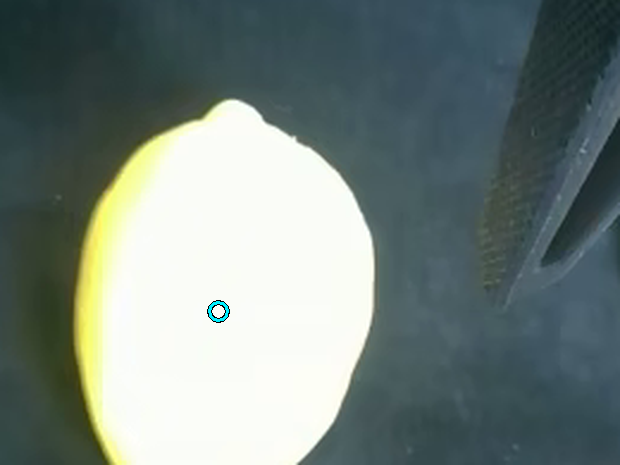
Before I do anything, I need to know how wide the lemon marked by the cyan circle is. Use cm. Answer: About 6.5 cm
